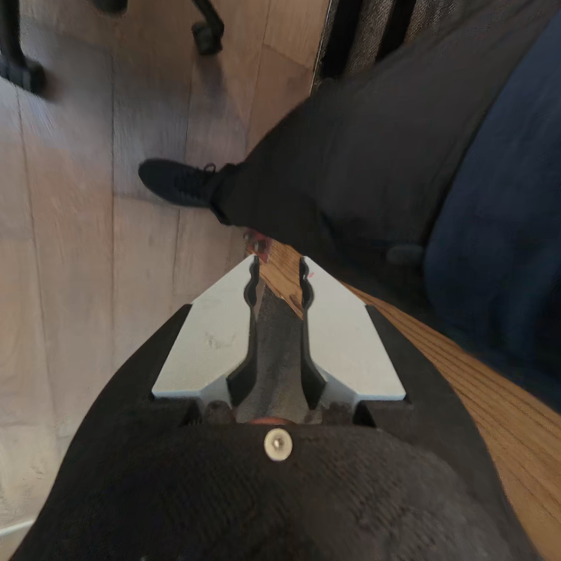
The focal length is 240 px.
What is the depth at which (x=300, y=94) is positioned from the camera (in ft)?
2.315

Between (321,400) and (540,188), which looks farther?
(540,188)

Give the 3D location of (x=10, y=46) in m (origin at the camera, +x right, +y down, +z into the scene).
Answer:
(-0.474, -0.411, 0.413)

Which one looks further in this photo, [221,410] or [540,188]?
[540,188]

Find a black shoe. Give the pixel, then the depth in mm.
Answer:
(179, 182), 614 mm

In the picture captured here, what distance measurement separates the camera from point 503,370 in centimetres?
15.6

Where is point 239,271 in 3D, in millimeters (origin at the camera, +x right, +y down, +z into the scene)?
(-20, -4, 114)

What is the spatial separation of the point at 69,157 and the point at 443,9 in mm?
1231

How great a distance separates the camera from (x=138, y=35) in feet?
1.733

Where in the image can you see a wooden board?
[440,364]

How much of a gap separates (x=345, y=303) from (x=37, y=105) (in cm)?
79.5

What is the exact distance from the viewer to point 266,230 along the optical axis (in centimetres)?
40.7

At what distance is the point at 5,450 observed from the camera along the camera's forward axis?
79.2 cm

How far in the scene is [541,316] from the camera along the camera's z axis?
0.112m

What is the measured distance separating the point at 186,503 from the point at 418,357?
69 millimetres

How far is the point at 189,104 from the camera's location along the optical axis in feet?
2.005

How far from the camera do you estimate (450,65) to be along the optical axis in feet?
0.467

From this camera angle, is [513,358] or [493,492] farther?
[513,358]

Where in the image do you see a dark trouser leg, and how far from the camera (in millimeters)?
(349,166), 201 millimeters

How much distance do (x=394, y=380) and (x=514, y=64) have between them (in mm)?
165
